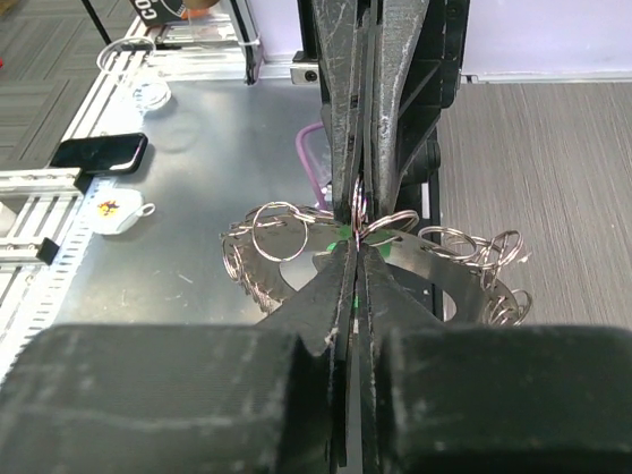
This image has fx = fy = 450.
| the phone measured length | 0.144 m. |
| distance the metal sheet at [220, 159] to the phone at [107, 155] | 0.172 m. |
